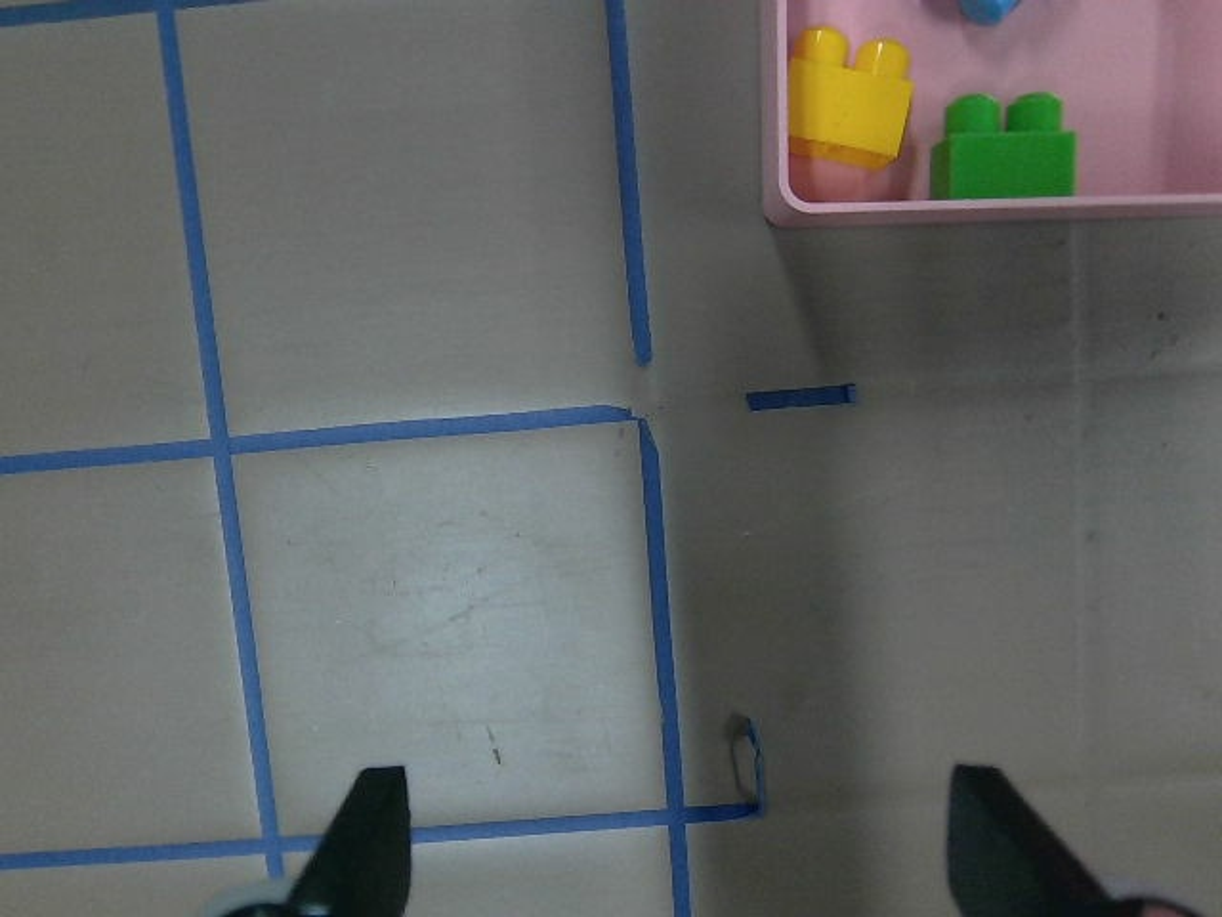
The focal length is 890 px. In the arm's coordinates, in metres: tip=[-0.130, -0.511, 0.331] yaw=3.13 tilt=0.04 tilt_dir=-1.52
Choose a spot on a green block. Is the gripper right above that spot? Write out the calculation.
Green block: at (982, 161)
Spot straight below the gripper: (644, 519)
Error right in the image ≈ 0.173 m
Error up in the image ≈ 0.184 m
Image right, in the arm's axes = (cos(yaw), sin(yaw)) = (cos(3.13), sin(3.13)) = (-1.000, 0.012)
Image up, in the arm's axes = (-sin(yaw), cos(yaw)) = (-0.012, -1.000)
Move = error right × image right + error up × image up = 0.173 × (-1.000, 0.012) + 0.184 × (-0.012, -1.000) = (-0.175, -0.182) m
Goal = tip + move = (-0.130, -0.511) + (-0.175, -0.182) = (-0.305, -0.693) m
Distance to move = √((-0.175)² + (-0.182)²) = 0.252 m
Lined up (within 0.02 m)? 0.252 ≥ 0.02, so no
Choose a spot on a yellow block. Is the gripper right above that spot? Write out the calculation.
Yellow block: at (846, 109)
Spot straight below the gripper: (644, 519)
Error right in the image ≈ 0.106 m
Error up in the image ≈ 0.211 m
Image right, in the arm's axes = (cos(yaw), sin(yaw)) = (cos(3.13), sin(3.13)) = (-1.000, 0.012)
Image up, in the arm's axes = (-sin(yaw), cos(yaw)) = (-0.012, -1.000)
Move = error right × image right + error up × image up = 0.106 × (-1.000, 0.012) + 0.211 × (-0.012, -1.000) = (-0.109, -0.210) m
Goal = tip + move = (-0.130, -0.511) + (-0.109, -0.210) = (-0.239, -0.721) m
Distance to move = √((-0.109)² + (-0.210)²) = 0.237 m
Lined up (within 0.02 m)? 0.237 ≥ 0.02, so no
